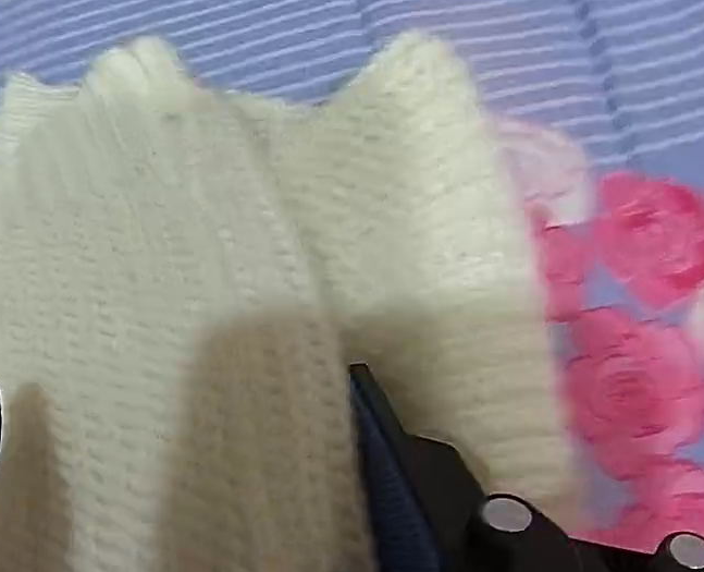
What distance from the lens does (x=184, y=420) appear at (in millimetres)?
115

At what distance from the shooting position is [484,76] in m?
0.180

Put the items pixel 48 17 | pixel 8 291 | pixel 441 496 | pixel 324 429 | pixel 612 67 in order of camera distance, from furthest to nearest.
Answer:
pixel 48 17
pixel 612 67
pixel 8 291
pixel 324 429
pixel 441 496

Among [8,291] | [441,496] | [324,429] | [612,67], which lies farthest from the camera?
[612,67]

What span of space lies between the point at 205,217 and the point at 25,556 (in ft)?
0.256

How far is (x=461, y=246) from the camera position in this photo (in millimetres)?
136

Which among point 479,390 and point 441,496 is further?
point 479,390

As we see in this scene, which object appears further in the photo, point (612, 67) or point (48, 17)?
point (48, 17)

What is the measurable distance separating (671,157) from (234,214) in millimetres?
113

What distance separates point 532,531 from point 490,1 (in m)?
0.158

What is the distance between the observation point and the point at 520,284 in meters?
0.130

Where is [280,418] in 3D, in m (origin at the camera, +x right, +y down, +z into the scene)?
(-0.011, 0.022, 0.112)

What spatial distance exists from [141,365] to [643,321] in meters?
0.111

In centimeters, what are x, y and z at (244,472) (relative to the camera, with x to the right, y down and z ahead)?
(-1.7, 3.1, 10.8)

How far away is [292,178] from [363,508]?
78mm

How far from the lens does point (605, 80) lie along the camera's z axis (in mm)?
173

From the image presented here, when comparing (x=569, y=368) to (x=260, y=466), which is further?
(x=569, y=368)

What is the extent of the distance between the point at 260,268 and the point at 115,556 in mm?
60

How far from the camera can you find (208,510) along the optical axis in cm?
10.5

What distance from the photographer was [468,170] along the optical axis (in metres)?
0.144

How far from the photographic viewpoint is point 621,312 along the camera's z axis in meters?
0.150

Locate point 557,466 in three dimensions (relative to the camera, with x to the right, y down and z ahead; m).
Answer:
(0.037, 0.031, 0.110)

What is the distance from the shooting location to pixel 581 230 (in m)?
0.160
